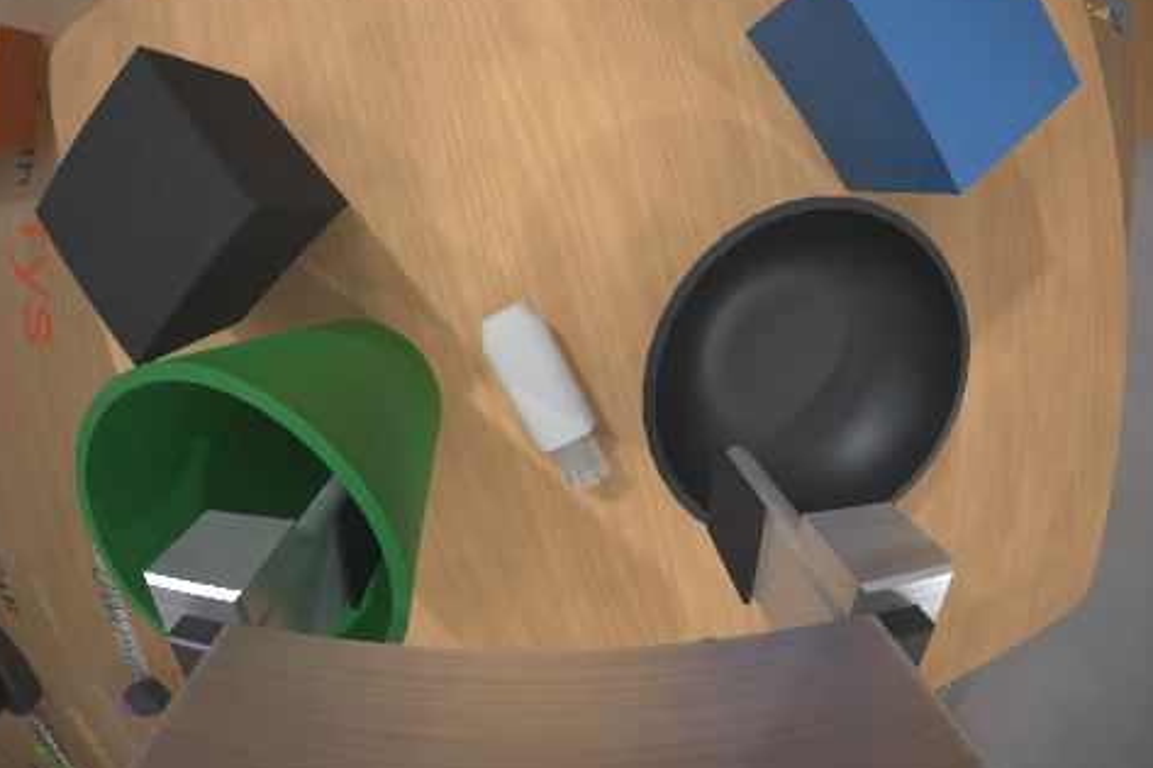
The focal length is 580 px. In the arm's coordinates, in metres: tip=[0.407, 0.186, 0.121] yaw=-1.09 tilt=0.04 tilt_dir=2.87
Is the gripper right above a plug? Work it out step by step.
Plug: pixel (544, 393)
Spot straight below the gripper: (551, 442)
Error right in the image ≈ -0.002 m
Error up in the image ≈ 0.014 m
Image right, in the arm's axes = (cos(yaw), sin(yaw)) = (cos(-1.09), sin(-1.09)) = (0.462, -0.887)
Image up, in the arm's axes = (-sin(yaw), cos(yaw)) = (0.887, 0.462)
Move = error right × image right + error up × image up = -0.002 × (0.462, -0.887) + 0.014 × (0.887, 0.462) = (0.011, 0.008) m
New position = tip + move = (0.407, 0.186) + (0.011, 0.008) = (0.418, 0.194) m
Distance to move = √(0.011² + 0.008²) = 0.014 m
Lined up (within 0.02 m)? 0.014 < 0.02, so yes
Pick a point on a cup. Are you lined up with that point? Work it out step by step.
Cup: pixel (257, 462)
Spot straight below the gripper: (551, 442)
Error right in the image ≈ -0.079 m
Error up in the image ≈ -0.003 m
Image right, in the arm's axes = (cos(yaw), sin(yaw)) = (cos(-1.09), sin(-1.09)) = (0.462, -0.887)
Image up, in the arm's axes = (-sin(yaw), cos(yaw)) = (0.887, 0.462)
Move = error right × image right + error up × image up = -0.079 × (0.462, -0.887) + (-0.003) × (0.887, 0.462) = (-0.039, 0.069) m
New position = tip + move = (0.407, 0.186) + (-0.039, 0.069) = (0.368, 0.255) m
Distance to move = √((-0.039)² + 0.069²) = 0.079 m
Lined up (within 0.02 m)? 0.079 ≥ 0.02, so no
